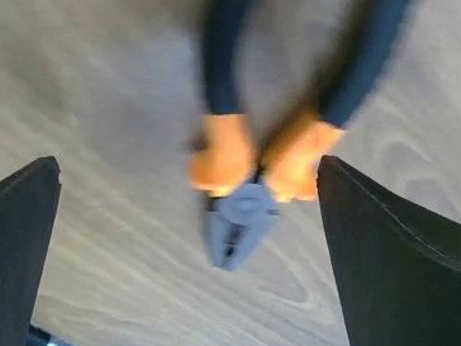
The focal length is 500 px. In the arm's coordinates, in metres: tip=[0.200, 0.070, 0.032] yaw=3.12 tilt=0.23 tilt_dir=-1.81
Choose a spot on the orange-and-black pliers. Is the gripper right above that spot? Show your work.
Orange-and-black pliers: pixel (245, 181)
Going straight down, the gripper lands at: (185, 123)
Gap right in the picture ≈ 0.019 m
Gap up in the picture ≈ -0.018 m
Picture right, in the arm's axes = (cos(yaw), sin(yaw)) = (cos(3.12), sin(3.12)) = (-1.000, 0.022)
Picture up, in the arm's axes = (-sin(yaw), cos(yaw)) = (-0.022, -1.000)
Move = gap right × picture right + gap up × picture up = 0.019 × (-1.000, 0.022) + (-0.018) × (-0.022, -1.000) = (-0.019, 0.018) m
Goal = tip + move = (0.200, 0.070) + (-0.019, 0.018) = (0.181, 0.088) m
Distance to move = √((-0.019)² + 0.018²) = 0.026 m
Lined up (within 0.02 m)? 0.026 ≥ 0.02, so no
